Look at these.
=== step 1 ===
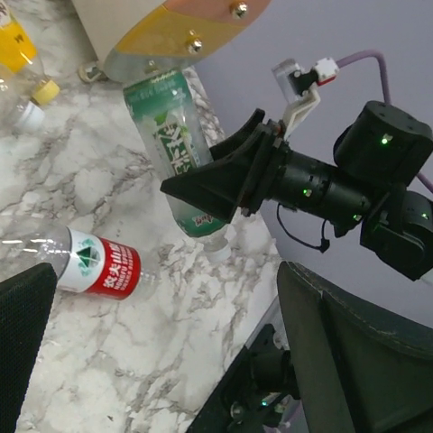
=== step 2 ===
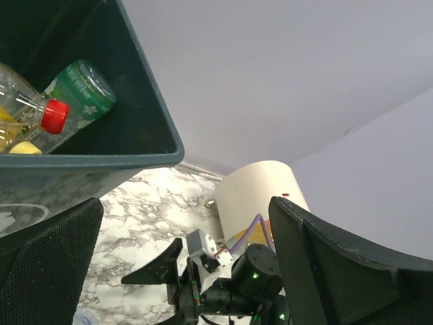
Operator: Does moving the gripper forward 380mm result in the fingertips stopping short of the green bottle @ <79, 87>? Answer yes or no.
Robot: No.
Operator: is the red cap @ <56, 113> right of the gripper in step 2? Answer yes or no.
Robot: No.
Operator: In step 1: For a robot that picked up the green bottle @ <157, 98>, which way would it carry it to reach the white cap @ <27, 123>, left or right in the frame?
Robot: Left.
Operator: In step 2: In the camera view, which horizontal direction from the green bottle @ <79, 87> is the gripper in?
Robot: Right.
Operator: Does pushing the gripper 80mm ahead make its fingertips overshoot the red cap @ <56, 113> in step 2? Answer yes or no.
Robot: No.
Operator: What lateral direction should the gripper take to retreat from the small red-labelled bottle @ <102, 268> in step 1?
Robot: Right.
